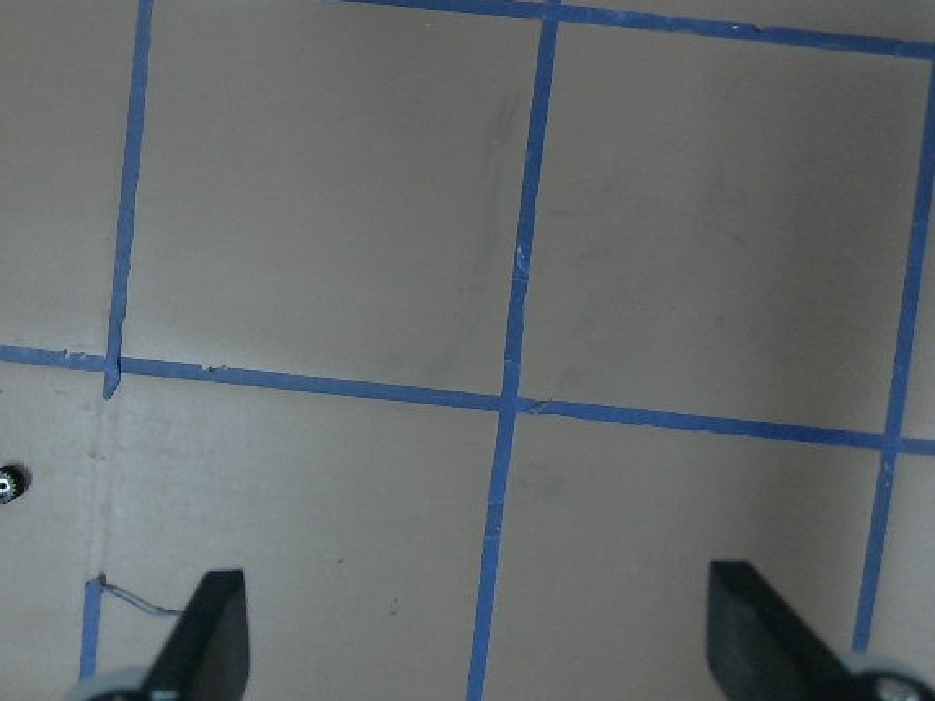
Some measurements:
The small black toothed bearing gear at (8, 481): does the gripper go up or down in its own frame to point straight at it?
down
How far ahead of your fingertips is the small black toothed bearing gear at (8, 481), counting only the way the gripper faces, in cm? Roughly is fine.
30
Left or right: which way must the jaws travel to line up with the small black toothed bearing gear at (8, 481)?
left
